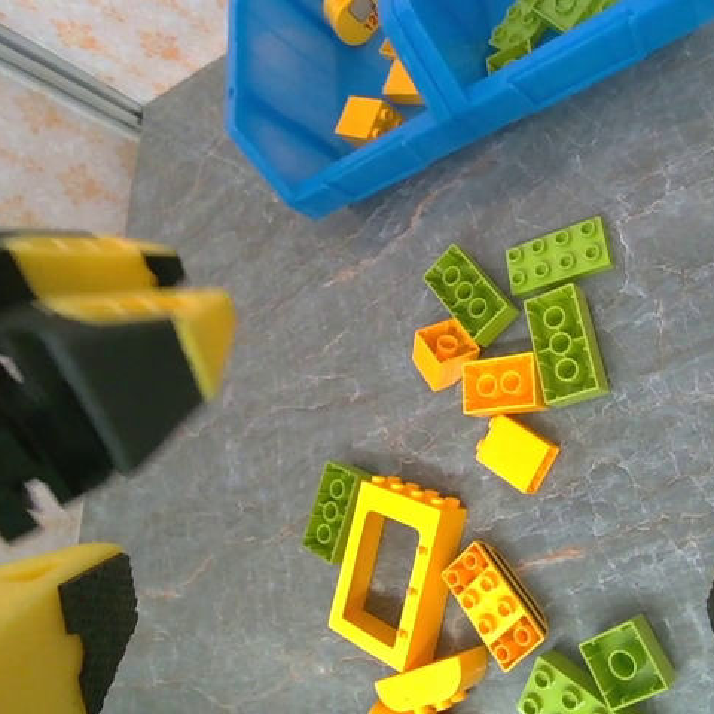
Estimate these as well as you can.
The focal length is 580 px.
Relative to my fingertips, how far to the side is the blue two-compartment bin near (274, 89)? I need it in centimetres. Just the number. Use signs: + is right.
-11.4
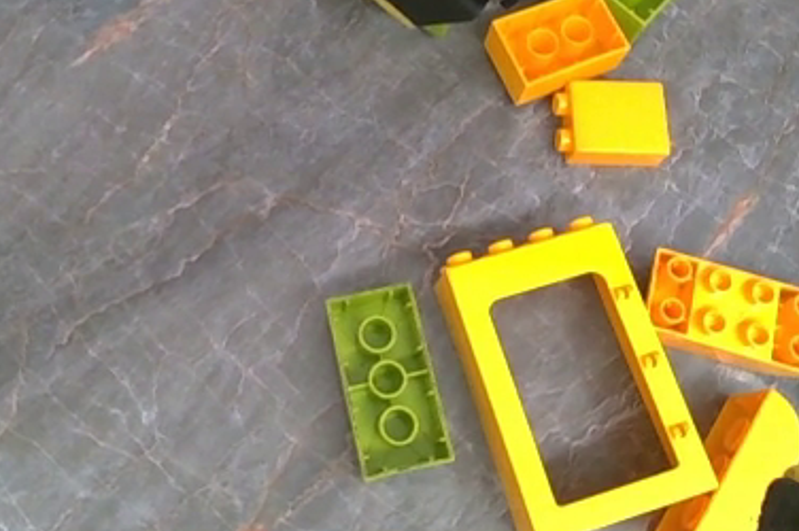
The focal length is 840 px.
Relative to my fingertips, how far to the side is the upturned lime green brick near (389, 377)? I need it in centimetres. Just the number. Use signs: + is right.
1.3
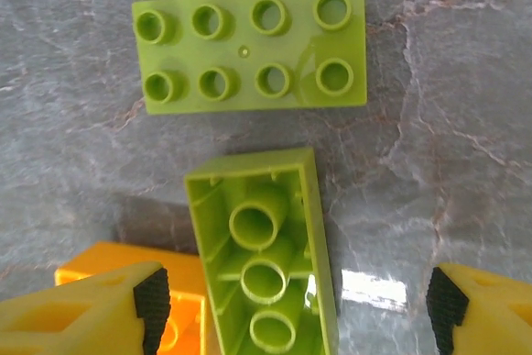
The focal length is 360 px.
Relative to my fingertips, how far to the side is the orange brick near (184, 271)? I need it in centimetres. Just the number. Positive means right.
-3.4
